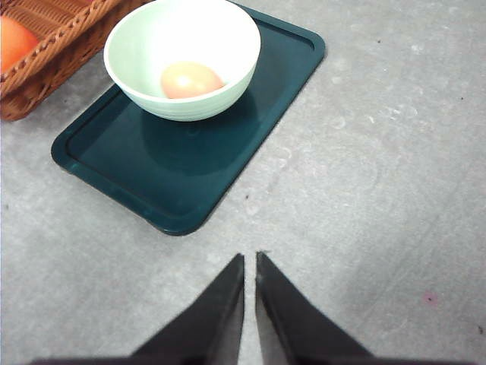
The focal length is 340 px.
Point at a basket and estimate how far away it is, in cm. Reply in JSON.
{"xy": [71, 28], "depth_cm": 30.2}
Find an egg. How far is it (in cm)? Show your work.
Position in the image: (186, 79)
Opposite edges: (161, 81), (218, 77)
Span in the image = sqrt((218 - 161)^2 + (81 - 77)^2) = 57 px
Physical span: about 5.3 cm
Distance = focal length * physical span / span in the image = 340 * 5.3 / 57 = 31.6 cm
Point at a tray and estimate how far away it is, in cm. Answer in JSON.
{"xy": [169, 170], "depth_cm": 30.2}
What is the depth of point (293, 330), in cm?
7.6
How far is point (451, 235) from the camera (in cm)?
27.5
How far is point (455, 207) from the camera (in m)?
0.29
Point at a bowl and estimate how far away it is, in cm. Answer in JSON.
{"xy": [213, 33], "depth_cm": 33.2}
